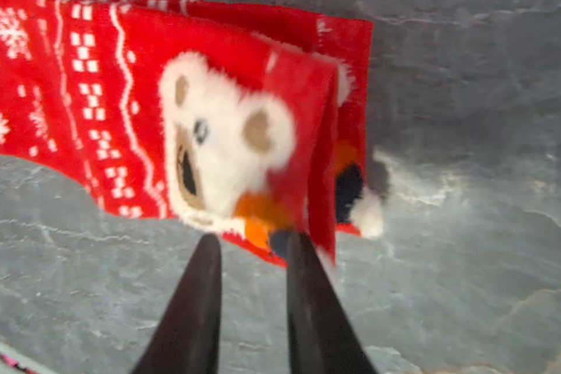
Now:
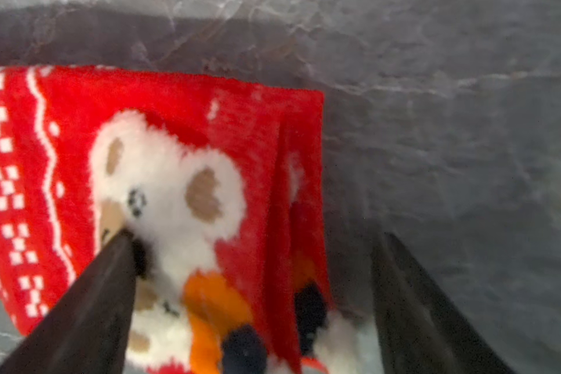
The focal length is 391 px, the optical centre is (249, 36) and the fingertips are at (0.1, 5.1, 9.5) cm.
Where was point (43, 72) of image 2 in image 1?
[122, 9]
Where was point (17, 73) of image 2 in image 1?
[102, 7]
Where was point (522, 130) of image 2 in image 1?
[518, 52]
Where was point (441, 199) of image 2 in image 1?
[454, 104]
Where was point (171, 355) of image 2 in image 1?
[230, 227]
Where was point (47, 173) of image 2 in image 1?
[125, 93]
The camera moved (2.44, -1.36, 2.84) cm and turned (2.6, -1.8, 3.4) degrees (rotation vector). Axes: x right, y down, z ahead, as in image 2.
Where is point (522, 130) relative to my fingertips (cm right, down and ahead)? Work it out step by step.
In image 1: (518, 52)
Lens distortion: small
Corrected for the turn = (518, 52) rotated by (-2.6, 1.8, -3.4) degrees = (538, 54)
Shift in y = 54 - 130 = -76 px
Pixels from centre = 54 - 36 = 18 px
Depth = (focal length × move down - pixels from centre × move ahead) / shift = (391 × (-1.36) - 18 × 2.84) / (-76) = (-531.76 - 51.12) / (-76) = -582.88 / (-76) = 7.7 cm
Right of the camera ≈ 5.4 cm
Down from the camera ≈ 1.7 cm
From the fingertips = (right, down, depth) - fingertips = (5.4, 1.7, 7.7) - (0.1, 5.1, 9.5) = (5.3, -3.4, -1.8) cm
Between the fingers? no
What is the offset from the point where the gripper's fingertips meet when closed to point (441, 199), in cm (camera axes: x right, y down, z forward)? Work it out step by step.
In image 1: (454, 104)
Lens distortion: small
Corrected for the turn = (454, 104) rotated by (-2.6, 1.8, -3.4) degrees = (476, 111)
Shift in y = 111 - 199 = -88 px
Pixels from centre = 111 - 36 = 75 px
Depth = (focal length × move down - pixels from centre × move ahead) / shift = (391 × (-1.36) - 75 × 2.84) / (-88) = (-531.76 - 213) / (-88) = -744.76 / (-88) = 8.5 cm
Right of the camera ≈ 4.2 cm
Down from the camera ≈ 3.3 cm
From the fingertips = (right, down, depth) - fingertips = (4.2, 3.3, 8.5) - (0.1, 5.1, 9.5) = (4.1, -1.8, -1.0) cm
Between the fingers? no
